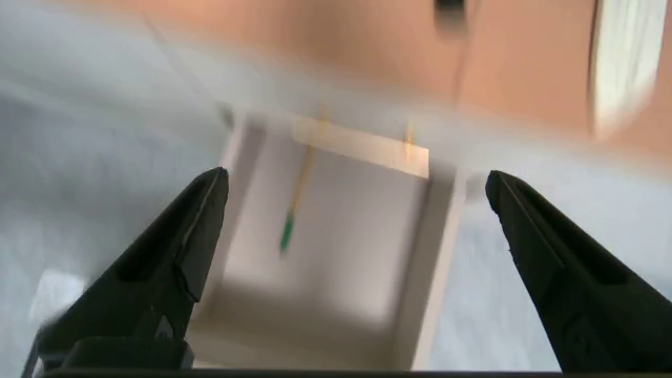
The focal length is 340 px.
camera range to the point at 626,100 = 25.3 centimeters.
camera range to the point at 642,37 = 26.0 centimeters.
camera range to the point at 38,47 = 32.7 centimeters.
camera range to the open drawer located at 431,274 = 50.9 centimeters.
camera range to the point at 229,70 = 26.2 centimeters.
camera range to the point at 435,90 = 23.8 centimeters.
